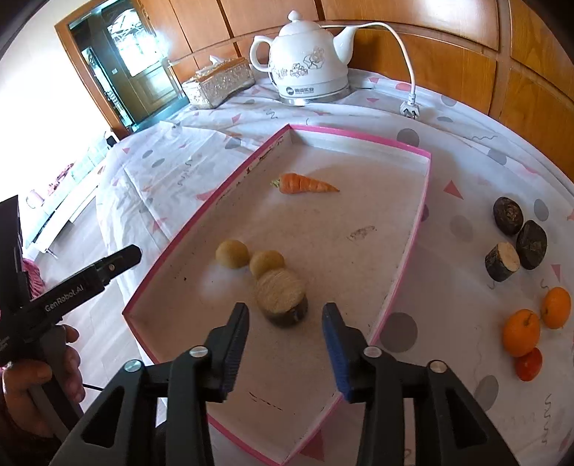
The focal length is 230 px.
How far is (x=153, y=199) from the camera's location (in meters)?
0.313

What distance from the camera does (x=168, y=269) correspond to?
0.200 metres

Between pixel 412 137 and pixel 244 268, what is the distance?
0.260 metres

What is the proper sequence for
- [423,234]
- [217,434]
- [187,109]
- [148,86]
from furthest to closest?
[148,86] → [187,109] → [423,234] → [217,434]

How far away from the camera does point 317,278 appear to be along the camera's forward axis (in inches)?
7.01

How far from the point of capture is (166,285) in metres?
0.199

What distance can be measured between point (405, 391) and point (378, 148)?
0.792ft

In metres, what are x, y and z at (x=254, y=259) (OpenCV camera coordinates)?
(-0.026, 0.021, 0.179)

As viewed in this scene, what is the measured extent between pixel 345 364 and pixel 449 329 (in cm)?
12.6

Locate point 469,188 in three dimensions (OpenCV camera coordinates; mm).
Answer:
(215, -57, 201)

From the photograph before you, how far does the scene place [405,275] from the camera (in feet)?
0.542

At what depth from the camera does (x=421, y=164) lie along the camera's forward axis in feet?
0.682

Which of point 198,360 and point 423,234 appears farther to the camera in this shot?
point 423,234

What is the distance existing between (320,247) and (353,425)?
0.479 ft

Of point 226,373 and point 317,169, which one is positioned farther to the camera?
point 317,169

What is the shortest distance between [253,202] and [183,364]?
19.7 cm

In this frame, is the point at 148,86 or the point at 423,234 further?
the point at 148,86

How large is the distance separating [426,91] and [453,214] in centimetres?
28.7

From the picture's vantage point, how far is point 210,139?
377 mm

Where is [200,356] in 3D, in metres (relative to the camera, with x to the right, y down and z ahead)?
(-0.032, 0.044, 0.069)

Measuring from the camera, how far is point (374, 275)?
0.168m

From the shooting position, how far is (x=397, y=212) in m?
0.197

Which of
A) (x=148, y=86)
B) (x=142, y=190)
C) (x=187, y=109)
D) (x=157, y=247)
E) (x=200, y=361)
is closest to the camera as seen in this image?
(x=200, y=361)
